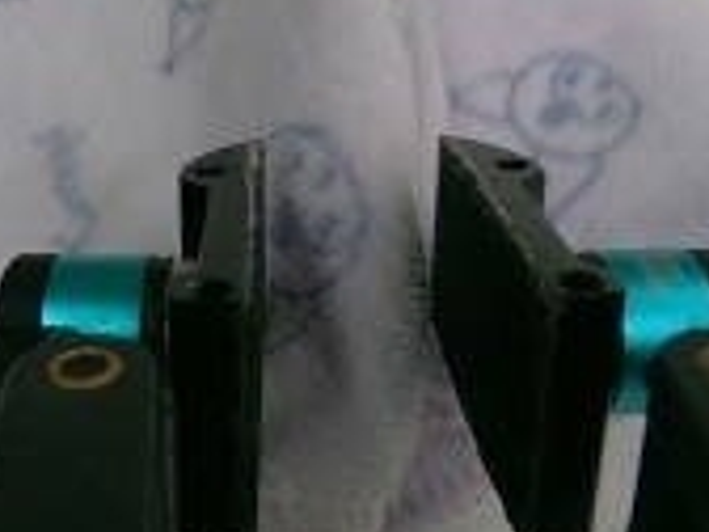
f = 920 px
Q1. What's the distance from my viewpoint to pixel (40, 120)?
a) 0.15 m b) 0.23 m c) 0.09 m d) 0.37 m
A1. a) 0.15 m

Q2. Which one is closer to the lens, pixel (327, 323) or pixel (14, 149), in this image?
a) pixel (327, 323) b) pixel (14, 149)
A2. a) pixel (327, 323)

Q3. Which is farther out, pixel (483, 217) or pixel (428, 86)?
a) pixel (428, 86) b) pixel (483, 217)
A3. a) pixel (428, 86)

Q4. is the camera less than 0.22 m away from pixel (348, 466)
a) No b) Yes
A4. b) Yes

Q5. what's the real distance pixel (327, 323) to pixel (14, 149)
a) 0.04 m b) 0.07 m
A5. b) 0.07 m

